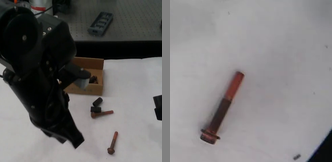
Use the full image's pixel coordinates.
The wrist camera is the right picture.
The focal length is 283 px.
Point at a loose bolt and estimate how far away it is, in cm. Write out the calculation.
Pixel: (221, 106)
Opposite edges: (206, 141), (243, 77)
Span in pixels = sqrt((243 - 206)^2 + (141 - 77)^2) = 74 px
Real span ≈ 7.5 cm
Distance from the camera = focal length * real span / span in pixels = 283 * 7.5 / 74 = 28.7 cm
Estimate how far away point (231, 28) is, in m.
0.277
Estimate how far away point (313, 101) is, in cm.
30.3
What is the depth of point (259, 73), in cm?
28.9
